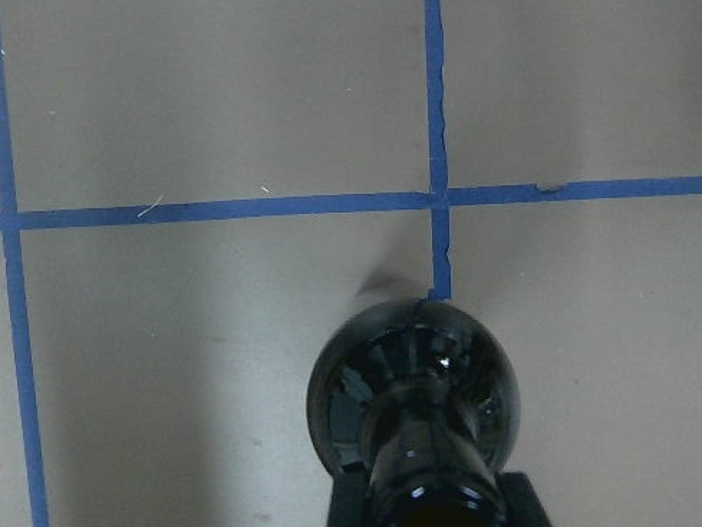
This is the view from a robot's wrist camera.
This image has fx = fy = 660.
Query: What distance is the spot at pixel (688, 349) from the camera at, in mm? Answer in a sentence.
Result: In this image, the depth of the spot at pixel (688, 349) is roughly 370 millimetres.
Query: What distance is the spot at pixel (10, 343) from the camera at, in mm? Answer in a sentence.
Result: In this image, the depth of the spot at pixel (10, 343) is roughly 391 millimetres.
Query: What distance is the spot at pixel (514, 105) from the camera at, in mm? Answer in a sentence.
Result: In this image, the depth of the spot at pixel (514, 105) is roughly 361 millimetres.
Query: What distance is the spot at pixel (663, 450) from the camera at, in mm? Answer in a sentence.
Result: In this image, the depth of the spot at pixel (663, 450) is roughly 377 millimetres.
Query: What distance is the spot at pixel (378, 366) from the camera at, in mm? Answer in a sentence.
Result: In this image, the depth of the spot at pixel (378, 366) is roughly 222 millimetres.
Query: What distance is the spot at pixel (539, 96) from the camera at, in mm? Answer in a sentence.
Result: In this image, the depth of the spot at pixel (539, 96) is roughly 360 millimetres.
